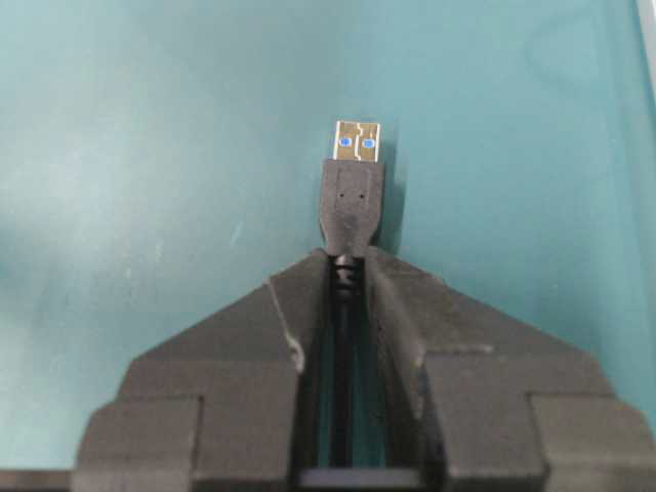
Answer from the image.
> How far do you reckon the plug at (354, 175) is from the surface at (472, 53)?
3.9 cm
> Estimate depth: the plug at (354, 175).
15.8 cm
> Say the depth of the surface at (533, 181).
14.4 cm
> What's the depth of the surface at (605, 141) in this frame?
14.4 cm
